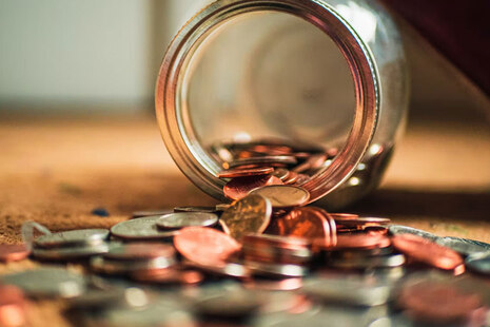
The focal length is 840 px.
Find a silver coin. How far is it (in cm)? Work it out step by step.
Location: (347, 290)
Endpoints: (302, 287), (390, 293)
Size in pixels = √((390 − 302)² + (293 − 287)²) = 88 px
Physical size ≈ 2.1 cm
Depth = focal length × physical size ÷ size in pixels = 840 × 2.1 ÷ 88 = 20.0 cm
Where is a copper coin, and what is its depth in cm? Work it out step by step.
Location: (438, 303)
Endpoints: (398, 297), (481, 308)
Size in pixels = √((481 − 398)² + (308 − 297)²) = 84 px
Physical size ≈ 1.9 cm
Depth = focal length × physical size ÷ size in pixels = 840 × 1.9 ÷ 84 = 19.0 cm
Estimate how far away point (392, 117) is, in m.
0.28
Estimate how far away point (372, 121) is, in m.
0.25
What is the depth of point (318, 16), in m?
0.26
